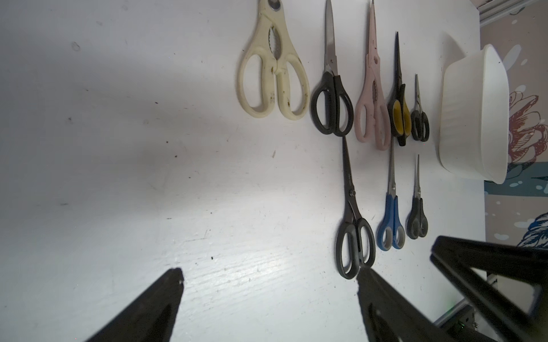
In this image, the black-handled scissors at (x=330, y=87) sits on the gripper's right.
Measured from the fingertips in the gripper frame, the cream scissors at (x=259, y=50) lies 1.1cm to the left, 9.9cm up and 15.6cm forward.
The separation between the fingertips and the pink scissors at (x=372, y=100) measures 27.4cm.
In camera coordinates, the black-handled scissors at (x=330, y=87) has a depth of 23.5cm.
